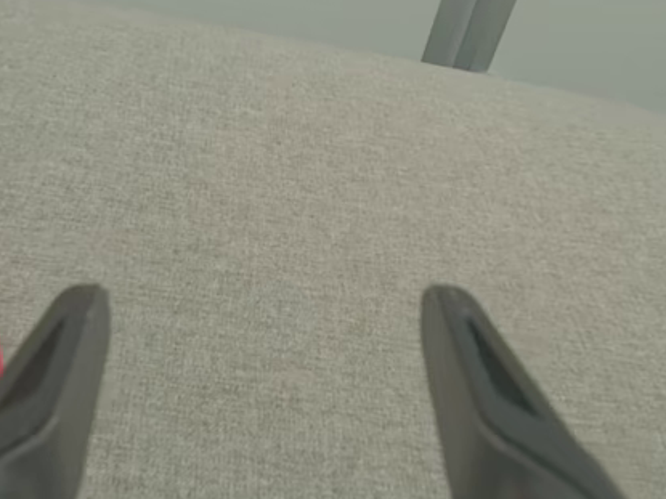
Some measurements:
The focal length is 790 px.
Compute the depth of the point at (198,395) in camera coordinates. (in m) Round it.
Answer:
0.20 m or so.
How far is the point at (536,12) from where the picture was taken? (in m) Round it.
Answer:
It's roughly 0.73 m from the lens.
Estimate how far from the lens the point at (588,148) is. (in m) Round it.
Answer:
0.36 m, roughly.
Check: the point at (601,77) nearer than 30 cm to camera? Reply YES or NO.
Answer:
NO
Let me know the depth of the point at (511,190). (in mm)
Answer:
Roughly 312 mm.
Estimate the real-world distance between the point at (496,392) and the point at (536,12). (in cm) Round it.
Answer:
They're about 70 cm apart.
